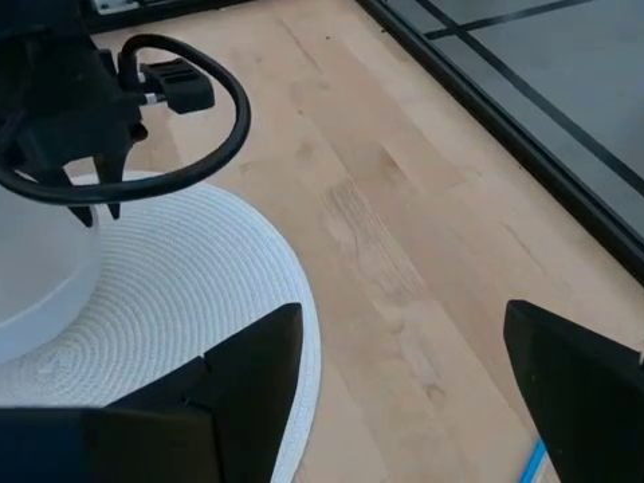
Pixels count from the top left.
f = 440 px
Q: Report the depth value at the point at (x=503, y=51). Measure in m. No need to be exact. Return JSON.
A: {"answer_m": 2.01}
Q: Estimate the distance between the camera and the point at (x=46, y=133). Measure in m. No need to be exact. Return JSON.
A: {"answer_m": 0.22}
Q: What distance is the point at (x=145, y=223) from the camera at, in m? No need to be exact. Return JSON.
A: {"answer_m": 0.39}
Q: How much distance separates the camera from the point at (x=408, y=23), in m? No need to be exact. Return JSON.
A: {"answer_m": 0.54}
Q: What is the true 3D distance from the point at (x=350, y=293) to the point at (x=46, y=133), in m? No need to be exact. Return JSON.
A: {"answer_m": 0.22}
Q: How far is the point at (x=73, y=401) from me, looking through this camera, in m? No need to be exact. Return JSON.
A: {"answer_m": 0.30}
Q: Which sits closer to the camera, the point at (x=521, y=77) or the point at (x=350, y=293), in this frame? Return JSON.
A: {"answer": "point at (x=350, y=293)"}
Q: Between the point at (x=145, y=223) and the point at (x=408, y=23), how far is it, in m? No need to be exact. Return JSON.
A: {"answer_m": 0.40}
